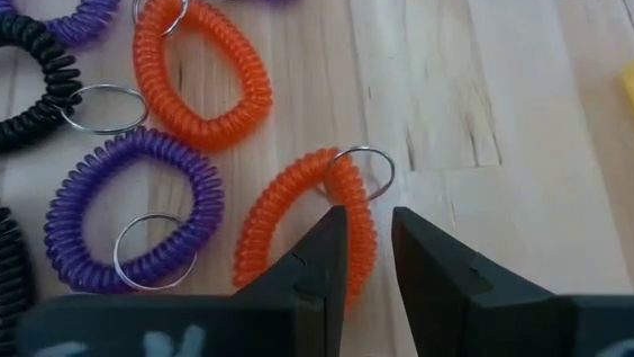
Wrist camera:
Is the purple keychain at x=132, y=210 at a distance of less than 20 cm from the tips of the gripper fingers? yes
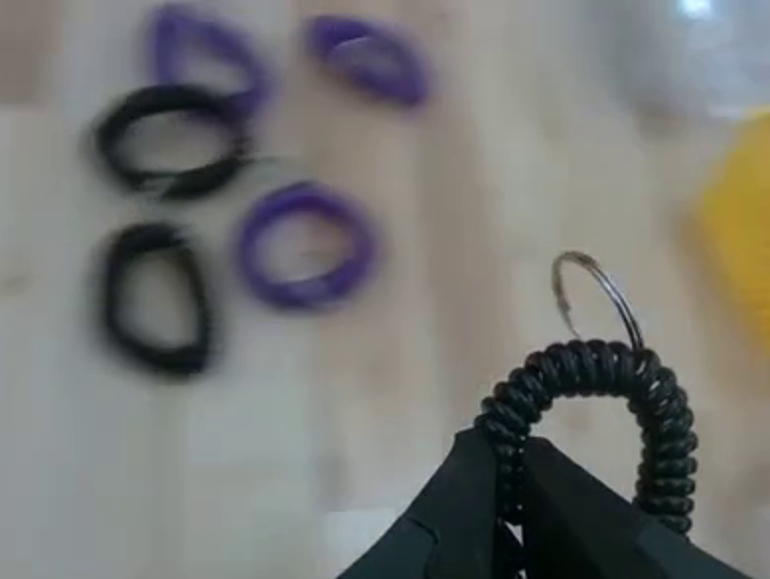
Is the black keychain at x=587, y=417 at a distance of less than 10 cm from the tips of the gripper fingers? no
